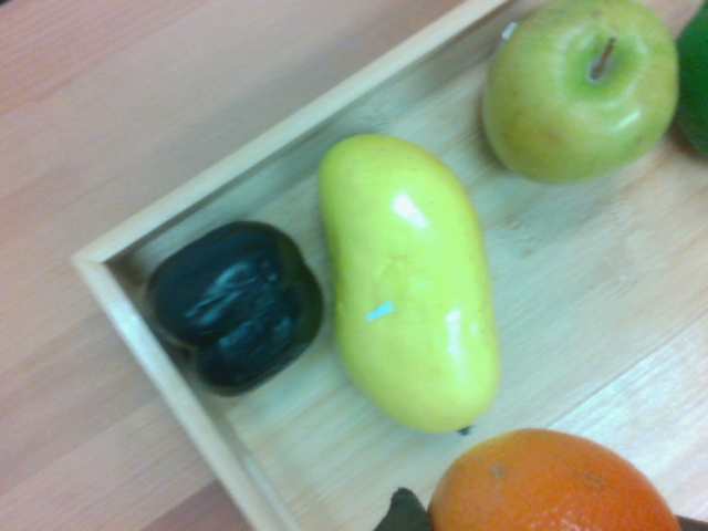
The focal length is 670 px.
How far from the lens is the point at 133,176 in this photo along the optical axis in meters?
0.27

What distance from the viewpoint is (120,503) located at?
267mm

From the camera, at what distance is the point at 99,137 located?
0.873 ft

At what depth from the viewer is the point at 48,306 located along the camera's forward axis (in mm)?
264

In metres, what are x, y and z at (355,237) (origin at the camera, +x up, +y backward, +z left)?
(0.007, -0.227, 0.000)

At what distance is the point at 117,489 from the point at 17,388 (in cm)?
5.5

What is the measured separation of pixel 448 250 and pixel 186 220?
0.10 metres

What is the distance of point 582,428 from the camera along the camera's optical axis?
10.84 inches

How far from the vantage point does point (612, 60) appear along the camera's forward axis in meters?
0.22

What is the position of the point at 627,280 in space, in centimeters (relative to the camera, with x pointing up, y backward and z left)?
(-0.9, -27.8, -11.2)

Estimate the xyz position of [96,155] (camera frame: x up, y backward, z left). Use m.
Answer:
(0.041, -0.266, 0.102)

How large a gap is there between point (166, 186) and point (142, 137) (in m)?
0.02

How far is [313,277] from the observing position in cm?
24.5

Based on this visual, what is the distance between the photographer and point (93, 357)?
0.872 ft

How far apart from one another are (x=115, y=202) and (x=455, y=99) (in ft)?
0.46

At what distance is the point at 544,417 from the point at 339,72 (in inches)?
6.45

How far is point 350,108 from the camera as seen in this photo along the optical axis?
0.808 feet

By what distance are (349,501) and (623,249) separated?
0.15 metres
